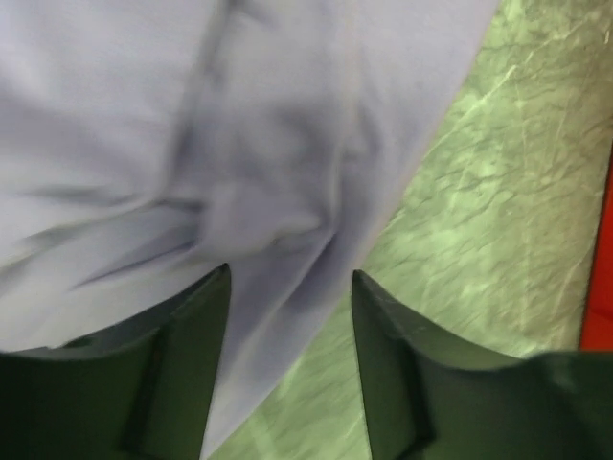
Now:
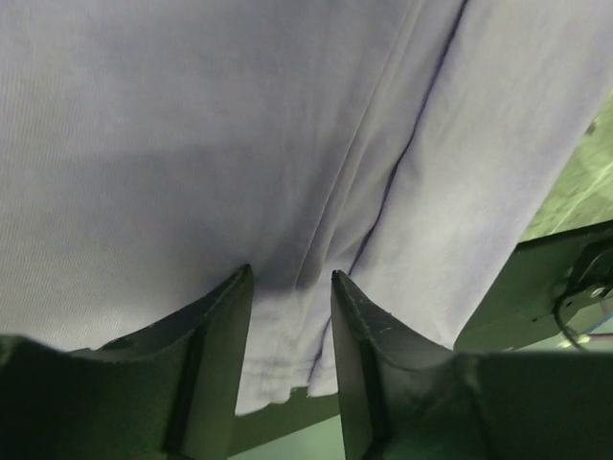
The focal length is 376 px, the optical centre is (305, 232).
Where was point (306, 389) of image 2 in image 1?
out of view
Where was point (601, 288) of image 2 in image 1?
out of view
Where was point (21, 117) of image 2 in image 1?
out of view
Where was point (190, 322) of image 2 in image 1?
on the gripper
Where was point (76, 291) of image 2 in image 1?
out of view
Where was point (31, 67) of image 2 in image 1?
out of view
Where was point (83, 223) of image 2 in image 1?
out of view
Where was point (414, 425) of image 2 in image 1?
on the gripper
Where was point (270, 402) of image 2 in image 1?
out of view
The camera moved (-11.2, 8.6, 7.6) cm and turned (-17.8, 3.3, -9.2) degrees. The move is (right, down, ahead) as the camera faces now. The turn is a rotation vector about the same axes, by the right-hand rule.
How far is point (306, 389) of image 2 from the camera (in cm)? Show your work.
Match in image 1: out of view, so can't triangulate
Depth by eye ≈ 21.3 cm
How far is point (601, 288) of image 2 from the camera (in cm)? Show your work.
Match in image 1: out of view, so can't triangulate
Depth by eye ≈ 30.1 cm
